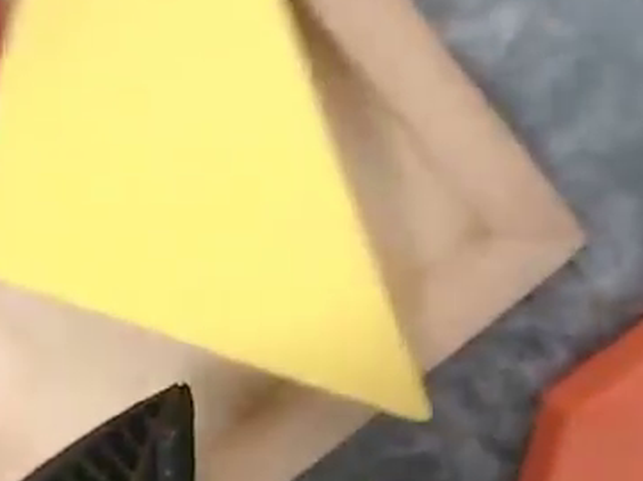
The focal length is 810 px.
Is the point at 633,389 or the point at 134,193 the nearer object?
the point at 134,193

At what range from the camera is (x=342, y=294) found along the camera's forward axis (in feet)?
0.365

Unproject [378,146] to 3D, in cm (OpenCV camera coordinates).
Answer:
(0.8, -1.3, 11.7)

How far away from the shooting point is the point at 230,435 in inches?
4.95

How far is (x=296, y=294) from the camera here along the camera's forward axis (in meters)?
0.110

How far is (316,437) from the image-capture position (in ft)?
0.406

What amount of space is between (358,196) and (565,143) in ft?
0.104

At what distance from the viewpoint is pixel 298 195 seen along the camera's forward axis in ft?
0.351

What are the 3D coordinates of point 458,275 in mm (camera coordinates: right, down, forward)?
(19, 5, 119)

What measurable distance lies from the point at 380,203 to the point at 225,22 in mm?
35

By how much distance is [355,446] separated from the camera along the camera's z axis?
0.137 m

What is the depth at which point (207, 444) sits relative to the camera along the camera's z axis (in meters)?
0.127

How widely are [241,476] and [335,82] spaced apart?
0.199 feet

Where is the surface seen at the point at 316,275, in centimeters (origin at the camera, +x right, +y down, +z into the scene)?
(-0.1, 0.5, 11.0)

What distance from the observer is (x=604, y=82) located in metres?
0.123

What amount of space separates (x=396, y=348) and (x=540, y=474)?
3.9cm

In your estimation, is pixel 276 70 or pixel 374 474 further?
pixel 374 474

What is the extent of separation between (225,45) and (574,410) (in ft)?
0.249

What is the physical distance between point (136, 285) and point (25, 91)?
0.094ft

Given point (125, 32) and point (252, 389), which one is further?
point (252, 389)

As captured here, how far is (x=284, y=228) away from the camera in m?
0.108
